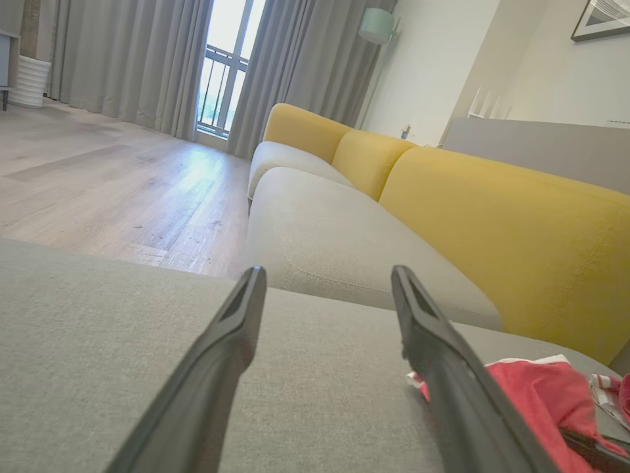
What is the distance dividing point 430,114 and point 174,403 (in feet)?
7.457

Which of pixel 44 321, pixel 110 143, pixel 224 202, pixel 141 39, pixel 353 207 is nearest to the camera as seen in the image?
pixel 44 321

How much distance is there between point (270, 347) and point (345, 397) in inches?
3.08

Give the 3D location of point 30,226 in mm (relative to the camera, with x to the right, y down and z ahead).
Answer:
(-899, -32, 1014)

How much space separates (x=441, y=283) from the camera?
70.9 centimetres

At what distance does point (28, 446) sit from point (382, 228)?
2.924 feet

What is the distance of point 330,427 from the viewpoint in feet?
0.726

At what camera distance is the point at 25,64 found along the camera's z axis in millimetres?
2286

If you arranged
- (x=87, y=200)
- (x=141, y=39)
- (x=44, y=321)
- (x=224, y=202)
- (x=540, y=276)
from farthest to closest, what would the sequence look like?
(x=141, y=39) → (x=224, y=202) → (x=87, y=200) → (x=540, y=276) → (x=44, y=321)

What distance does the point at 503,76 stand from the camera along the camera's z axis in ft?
5.744

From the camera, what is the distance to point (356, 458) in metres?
0.204

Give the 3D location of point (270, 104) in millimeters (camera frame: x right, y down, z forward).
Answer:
(-458, -1371, 3392)

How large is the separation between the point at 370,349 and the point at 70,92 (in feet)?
12.736

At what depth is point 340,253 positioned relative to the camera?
2.147 ft

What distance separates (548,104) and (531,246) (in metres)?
1.170

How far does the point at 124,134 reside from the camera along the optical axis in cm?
269.0

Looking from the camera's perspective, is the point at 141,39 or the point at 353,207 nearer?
the point at 353,207

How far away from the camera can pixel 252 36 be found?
3.320 metres

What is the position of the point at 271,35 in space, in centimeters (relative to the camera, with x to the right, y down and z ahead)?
(-42.6, -197.1, 320.3)

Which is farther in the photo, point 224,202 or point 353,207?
point 224,202

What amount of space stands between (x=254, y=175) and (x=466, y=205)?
1.150 meters

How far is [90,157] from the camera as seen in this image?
184.9cm

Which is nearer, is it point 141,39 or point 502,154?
point 502,154
